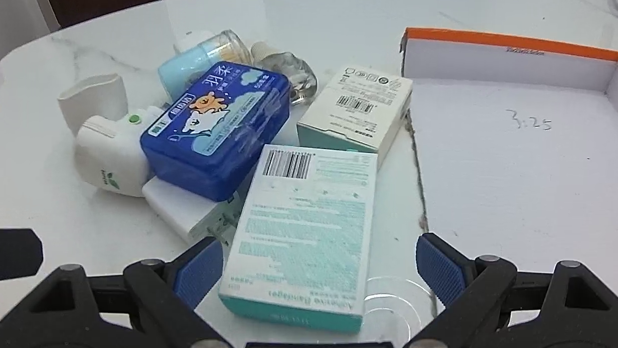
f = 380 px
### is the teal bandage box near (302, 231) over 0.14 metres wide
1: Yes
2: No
2

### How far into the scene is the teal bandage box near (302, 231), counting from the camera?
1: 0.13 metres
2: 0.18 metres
2

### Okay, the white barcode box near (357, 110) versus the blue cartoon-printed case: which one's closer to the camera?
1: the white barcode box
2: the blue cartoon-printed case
2

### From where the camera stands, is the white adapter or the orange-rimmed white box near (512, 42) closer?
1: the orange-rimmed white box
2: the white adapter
2

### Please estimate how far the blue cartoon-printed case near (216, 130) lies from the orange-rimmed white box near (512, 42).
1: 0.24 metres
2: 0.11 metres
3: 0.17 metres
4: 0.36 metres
1

